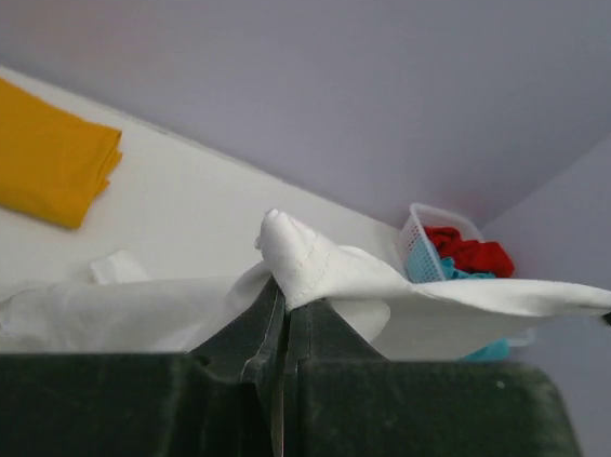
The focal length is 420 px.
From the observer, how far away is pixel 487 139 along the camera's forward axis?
2.934 feet

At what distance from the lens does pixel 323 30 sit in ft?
2.257

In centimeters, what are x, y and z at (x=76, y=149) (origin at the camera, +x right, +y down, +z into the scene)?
(-34.1, -11.7, 63.3)

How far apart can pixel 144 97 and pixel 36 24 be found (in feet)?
0.599

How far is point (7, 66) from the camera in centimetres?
69.6

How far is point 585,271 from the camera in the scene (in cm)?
88.9

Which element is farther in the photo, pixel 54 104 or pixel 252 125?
pixel 252 125

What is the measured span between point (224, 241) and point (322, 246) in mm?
606

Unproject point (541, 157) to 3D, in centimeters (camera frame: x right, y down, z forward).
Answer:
(53.6, -16.2, 94.5)

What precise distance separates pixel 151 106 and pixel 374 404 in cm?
83.0

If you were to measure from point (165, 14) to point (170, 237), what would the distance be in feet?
1.126

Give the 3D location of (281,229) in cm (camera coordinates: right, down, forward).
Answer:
(-0.7, 0.0, 13.3)

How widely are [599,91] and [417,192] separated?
0.411m

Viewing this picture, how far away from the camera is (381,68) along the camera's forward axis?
747 millimetres

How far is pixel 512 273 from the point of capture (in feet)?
3.383

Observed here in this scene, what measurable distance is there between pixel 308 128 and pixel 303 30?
0.195 m

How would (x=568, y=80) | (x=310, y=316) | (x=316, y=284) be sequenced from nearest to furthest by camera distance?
(x=310, y=316) → (x=316, y=284) → (x=568, y=80)

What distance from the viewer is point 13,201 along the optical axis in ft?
1.791

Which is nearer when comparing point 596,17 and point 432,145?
point 596,17

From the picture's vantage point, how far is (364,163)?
920mm

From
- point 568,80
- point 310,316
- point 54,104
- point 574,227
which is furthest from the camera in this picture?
point 574,227

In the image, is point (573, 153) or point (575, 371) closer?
point (575, 371)

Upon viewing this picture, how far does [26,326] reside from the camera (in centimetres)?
46.6
